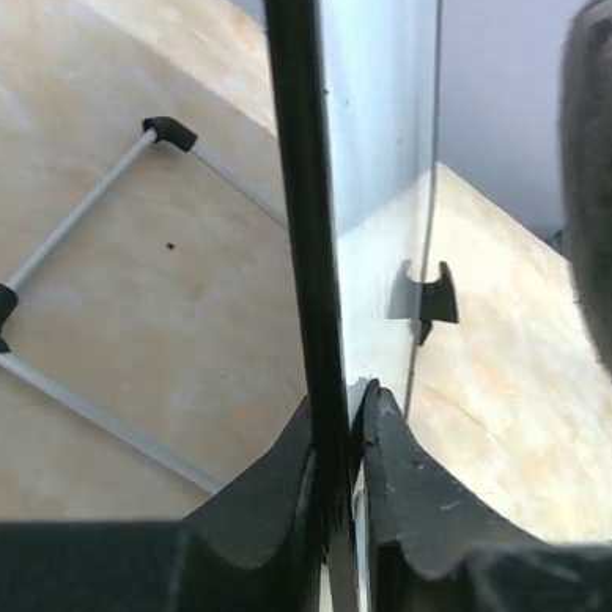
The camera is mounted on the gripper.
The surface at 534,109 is 60 millimetres above the table.
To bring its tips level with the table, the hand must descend 91 millimetres.
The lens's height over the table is 184 millimetres.
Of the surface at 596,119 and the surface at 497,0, the surface at 497,0 is lower.
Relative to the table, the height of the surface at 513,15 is 101 millimetres.
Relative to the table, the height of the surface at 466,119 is 18 millimetres.
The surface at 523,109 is 55 millimetres above the table.
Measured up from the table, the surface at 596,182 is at 142 millimetres.
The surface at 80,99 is 0 millimetres above the table.
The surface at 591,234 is 131 millimetres above the table.
